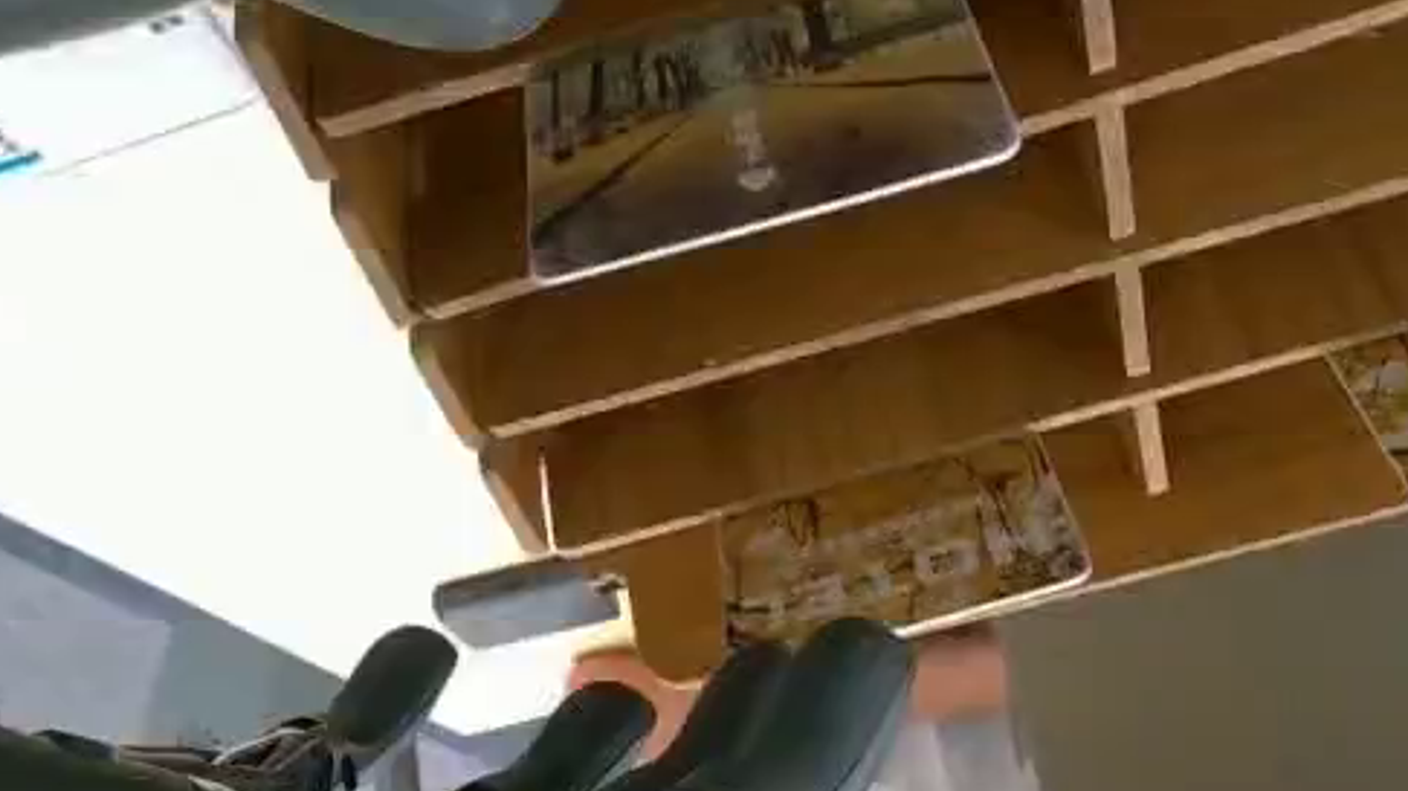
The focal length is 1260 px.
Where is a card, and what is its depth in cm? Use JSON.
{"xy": [737, 123], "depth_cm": 14.3}
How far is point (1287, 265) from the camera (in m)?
0.191
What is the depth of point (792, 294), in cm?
18.9
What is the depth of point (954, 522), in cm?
19.1
